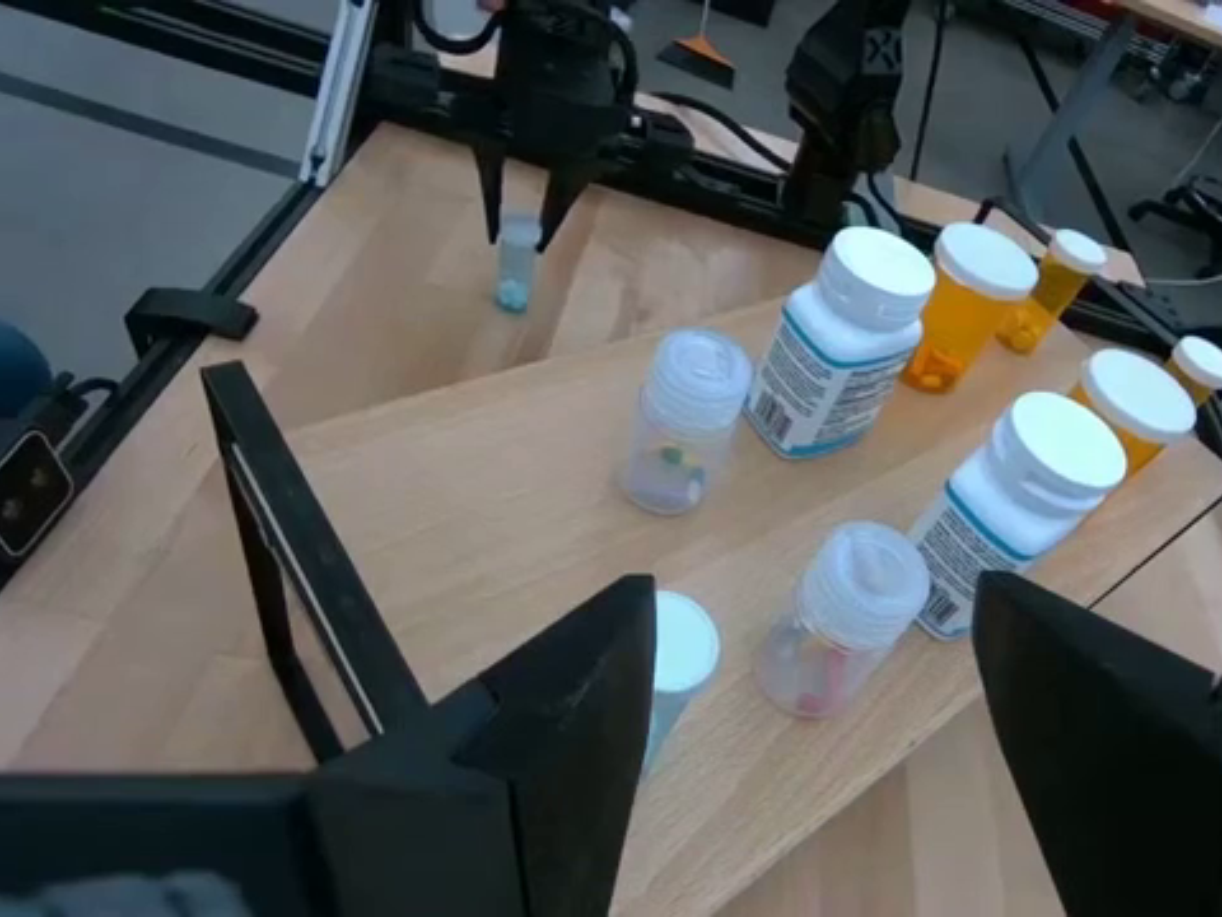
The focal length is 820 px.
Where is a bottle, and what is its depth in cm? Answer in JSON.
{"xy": [518, 271], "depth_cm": 52.5}
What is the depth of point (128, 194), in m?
1.661
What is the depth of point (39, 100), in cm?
176.9
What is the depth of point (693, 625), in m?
0.185
